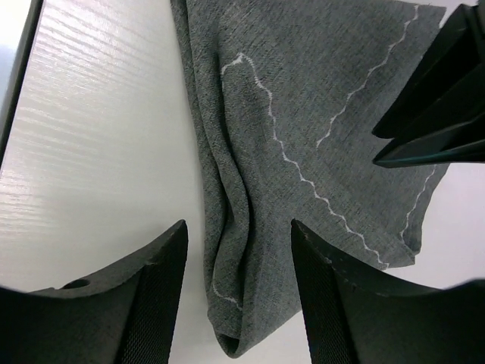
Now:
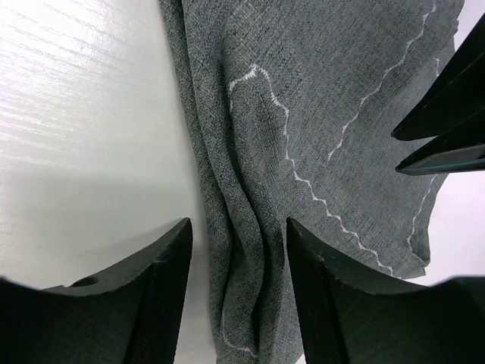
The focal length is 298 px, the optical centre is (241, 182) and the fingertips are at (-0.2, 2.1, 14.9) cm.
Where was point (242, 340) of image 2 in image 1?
[229, 290]
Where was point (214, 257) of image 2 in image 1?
[208, 218]
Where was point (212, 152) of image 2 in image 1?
[207, 124]
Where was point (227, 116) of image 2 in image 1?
[221, 96]
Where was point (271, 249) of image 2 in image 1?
[254, 208]
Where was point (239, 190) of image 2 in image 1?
[228, 157]
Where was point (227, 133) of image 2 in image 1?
[221, 110]
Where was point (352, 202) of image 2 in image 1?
[339, 186]
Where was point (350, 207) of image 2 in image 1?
[337, 191]
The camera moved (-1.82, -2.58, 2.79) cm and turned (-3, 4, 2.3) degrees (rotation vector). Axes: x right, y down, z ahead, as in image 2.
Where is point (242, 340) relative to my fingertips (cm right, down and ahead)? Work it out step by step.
Match in image 1: (229, 290)
Lens distortion: small
Without the rotation = (229, 290) rotated by (3, -4, -2.3) degrees = (212, 274)
Parallax in y = 274 - 340 = -66 px
Pixels from centre = 274 - 182 = 92 px
Depth = (focal length * move down - pixels from centre * move ahead) / parallax = (298 * (-2.58) - 92 * 2.79) / (-66) = (-768.84 - 256.68) / (-66) = -1025.52 / (-66) = 15.5 cm
Right of the camera = (x - centre x) * depth / focal length = (242 - 241) * 15.5 / 298 = 0.1 cm
Down from the camera = (y - centre y) * depth / focal length = (340 - 182) * 15.5 / 298 = 8.2 cm
Offset = (right, down, depth) - fingertips = (0.1, 8.2, 15.5) - (-0.2, 2.1, 14.9) = (0.3, 6.1, 0.6) cm
Between the fingers? no
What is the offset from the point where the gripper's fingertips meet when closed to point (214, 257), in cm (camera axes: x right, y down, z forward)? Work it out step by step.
Match in image 1: (208, 218)
Lens distortion: small
Without the rotation = (208, 218) rotated by (3, -4, -2.3) degrees = (188, 204)
Parallax in y = 204 - 257 = -53 px
Pixels from centre = 204 - 182 = 22 px
Depth = (focal length * move down - pixels from centre * move ahead) / parallax = (298 * (-2.58) - 22 * 2.79) / (-53) = (-768.84 - 61.38) / (-53) = -830.22 / (-53) = 15.7 cm
Right of the camera = (x - centre x) * depth / focal length = (214 - 241) * 15.7 / 298 = -1.4 cm
Down from the camera = (y - centre y) * depth / focal length = (257 - 182) * 15.7 / 298 = 4.0 cm
Offset = (right, down, depth) - fingertips = (-1.4, 4.0, 15.7) - (-0.2, 2.1, 14.9) = (-1.2, 1.9, 0.8) cm
Between the fingers? no
